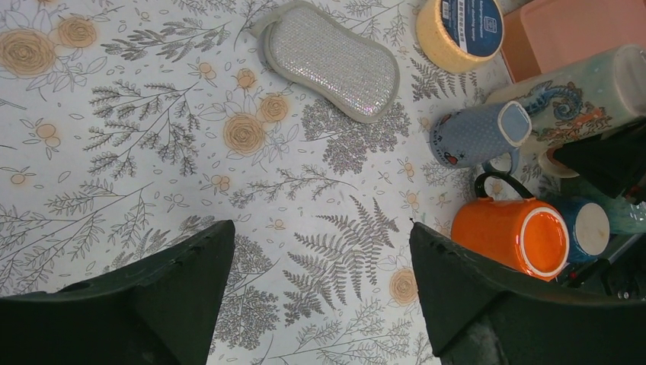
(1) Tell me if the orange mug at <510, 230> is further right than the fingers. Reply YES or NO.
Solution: YES
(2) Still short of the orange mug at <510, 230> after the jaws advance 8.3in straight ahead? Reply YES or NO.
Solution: NO
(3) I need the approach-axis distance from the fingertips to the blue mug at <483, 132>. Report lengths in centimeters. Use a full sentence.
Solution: In the gripper's forward direction, the gap from the tips to the blue mug at <483, 132> measures 17.1cm.
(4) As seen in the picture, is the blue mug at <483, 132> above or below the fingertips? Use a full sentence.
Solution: In the picture, the blue mug at <483, 132> is above the fingertips.
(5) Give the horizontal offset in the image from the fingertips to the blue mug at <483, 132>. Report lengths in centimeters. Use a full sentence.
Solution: Taken left-right from the claw, the blue mug at <483, 132> is located 16.2cm to the right.
